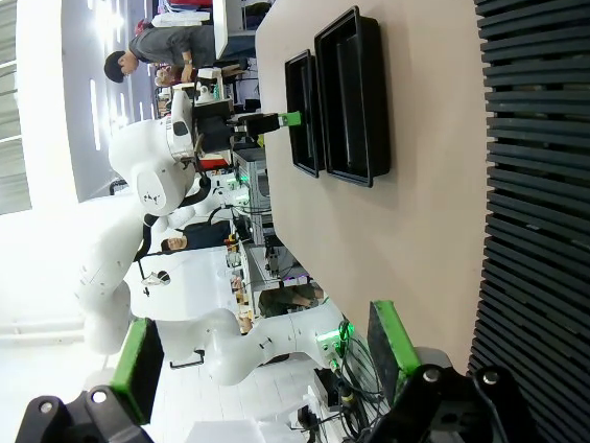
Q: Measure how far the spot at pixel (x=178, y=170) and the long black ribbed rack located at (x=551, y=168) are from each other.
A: about 0.564 meters
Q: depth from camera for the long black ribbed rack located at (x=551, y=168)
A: about 0.170 meters
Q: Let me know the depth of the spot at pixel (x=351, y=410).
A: about 0.985 meters
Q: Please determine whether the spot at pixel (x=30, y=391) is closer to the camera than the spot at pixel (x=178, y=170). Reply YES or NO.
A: NO
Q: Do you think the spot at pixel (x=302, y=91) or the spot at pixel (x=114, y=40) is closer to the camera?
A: the spot at pixel (x=302, y=91)
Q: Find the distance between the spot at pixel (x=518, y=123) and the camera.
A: about 0.189 meters
